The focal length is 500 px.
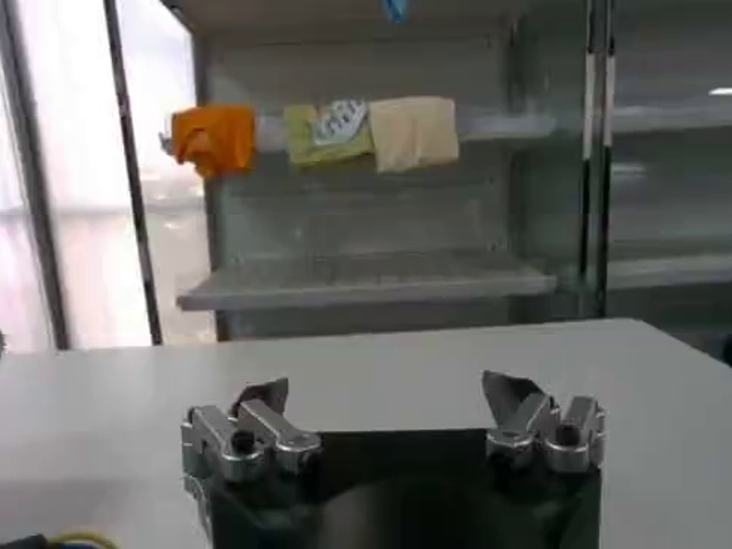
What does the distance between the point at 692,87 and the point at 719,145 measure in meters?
0.20

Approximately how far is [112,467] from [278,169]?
121.3 centimetres

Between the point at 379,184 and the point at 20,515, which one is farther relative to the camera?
the point at 379,184

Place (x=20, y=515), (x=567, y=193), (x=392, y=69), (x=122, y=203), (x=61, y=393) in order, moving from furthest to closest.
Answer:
(x=122, y=203) → (x=392, y=69) → (x=567, y=193) → (x=61, y=393) → (x=20, y=515)

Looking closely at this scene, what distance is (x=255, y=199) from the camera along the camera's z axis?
1.51 m

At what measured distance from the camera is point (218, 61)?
4.790 feet

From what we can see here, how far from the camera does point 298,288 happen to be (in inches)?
46.08

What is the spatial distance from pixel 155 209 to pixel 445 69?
93.5 cm

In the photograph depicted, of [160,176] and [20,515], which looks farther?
[160,176]

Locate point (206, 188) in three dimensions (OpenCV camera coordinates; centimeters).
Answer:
(-47.4, -25.4, 148.3)

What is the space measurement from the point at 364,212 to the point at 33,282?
129.4 centimetres

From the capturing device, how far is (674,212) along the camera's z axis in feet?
4.83

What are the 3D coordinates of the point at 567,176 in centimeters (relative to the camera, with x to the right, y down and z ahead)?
(45.1, -21.8, 109.9)

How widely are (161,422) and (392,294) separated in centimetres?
76.2

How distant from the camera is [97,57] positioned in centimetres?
167.6

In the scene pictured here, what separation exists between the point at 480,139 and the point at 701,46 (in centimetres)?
79.1

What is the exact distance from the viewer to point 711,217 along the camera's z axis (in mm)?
1477

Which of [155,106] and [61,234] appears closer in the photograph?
[155,106]

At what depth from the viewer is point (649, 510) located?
283 millimetres

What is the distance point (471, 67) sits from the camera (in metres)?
1.45

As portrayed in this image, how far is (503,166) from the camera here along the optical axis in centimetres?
146.9

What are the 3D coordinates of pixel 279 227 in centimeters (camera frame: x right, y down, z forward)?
(-26.4, -14.3, 152.1)

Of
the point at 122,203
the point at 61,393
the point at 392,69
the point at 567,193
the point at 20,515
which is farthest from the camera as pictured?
the point at 122,203
